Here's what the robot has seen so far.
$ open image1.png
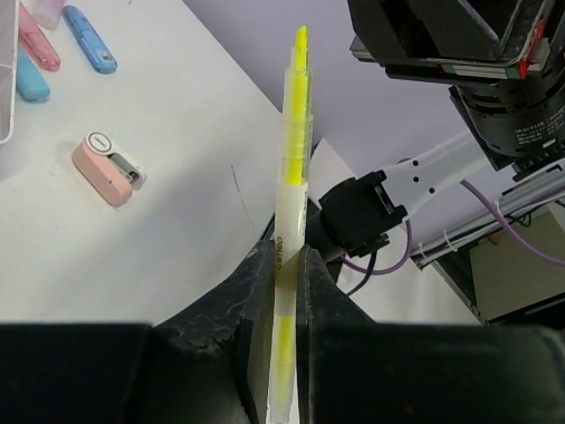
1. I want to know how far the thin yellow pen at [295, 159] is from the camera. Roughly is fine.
about 0.13 metres
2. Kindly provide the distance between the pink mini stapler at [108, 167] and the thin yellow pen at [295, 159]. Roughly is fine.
about 0.31 metres
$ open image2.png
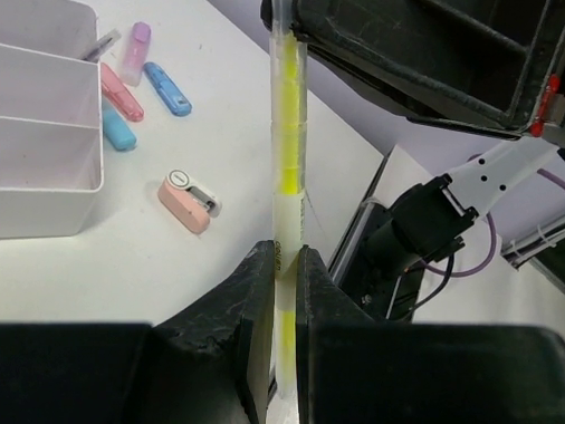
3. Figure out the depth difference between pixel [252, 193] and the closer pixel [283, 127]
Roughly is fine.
about 0.42 metres
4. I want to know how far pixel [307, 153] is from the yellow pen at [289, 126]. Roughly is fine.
about 0.53 metres
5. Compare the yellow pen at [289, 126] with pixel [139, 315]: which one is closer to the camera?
the yellow pen at [289, 126]
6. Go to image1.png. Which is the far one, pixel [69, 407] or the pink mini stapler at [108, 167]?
the pink mini stapler at [108, 167]
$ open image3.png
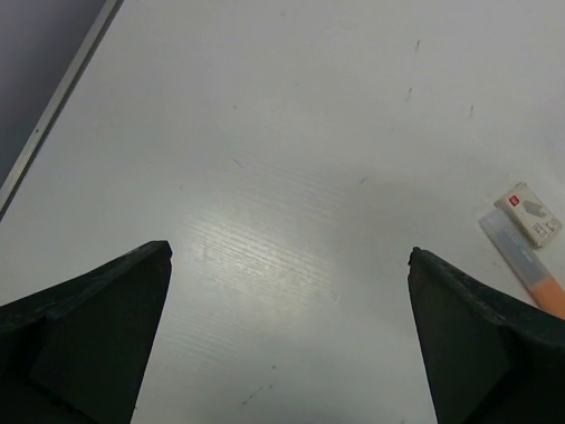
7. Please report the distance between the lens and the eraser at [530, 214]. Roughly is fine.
about 0.38 metres
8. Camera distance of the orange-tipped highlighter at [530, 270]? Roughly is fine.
about 0.37 metres
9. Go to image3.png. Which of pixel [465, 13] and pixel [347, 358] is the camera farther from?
pixel [465, 13]
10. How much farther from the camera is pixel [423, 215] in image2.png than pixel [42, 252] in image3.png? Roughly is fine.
0.09 metres
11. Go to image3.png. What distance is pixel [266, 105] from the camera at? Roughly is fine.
about 0.42 metres
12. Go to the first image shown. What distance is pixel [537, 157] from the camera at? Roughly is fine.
about 0.27 metres
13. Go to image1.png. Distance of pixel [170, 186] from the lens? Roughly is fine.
about 0.48 metres
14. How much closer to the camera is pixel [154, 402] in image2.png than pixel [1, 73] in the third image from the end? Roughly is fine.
0.26 metres
